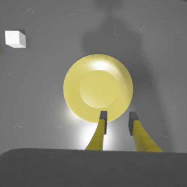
State the lateral offset of the block at x=15, y=38 with respect to the gripper tips. Answer in mm. A rough figure will do. Write numbers in words. Answer: Two hundred seventy-seven millimetres to the left
Forward gap along the gripper's pointing direction between gripper tips and the block at x=15, y=38? Answer in mm. A rough figure will do. Write numbers in words. Answer: Two hundred sixty-two millimetres
Find the gripper-frame vertical offset from the pointing axis to the block at x=15, y=38. Answer in mm. A rough figure will do. Write numbers in words. Answer: One hundred eleven millimetres up
